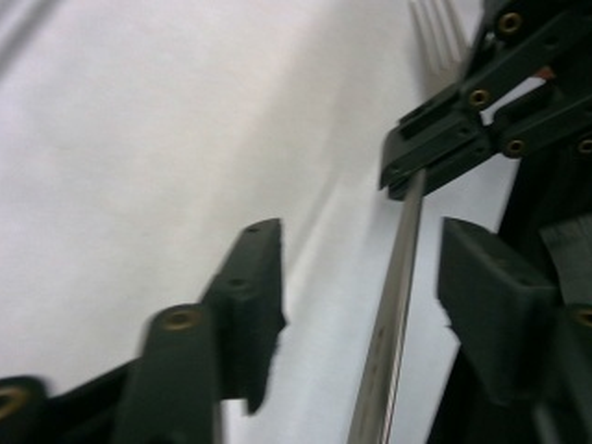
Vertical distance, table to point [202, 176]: 0.0cm
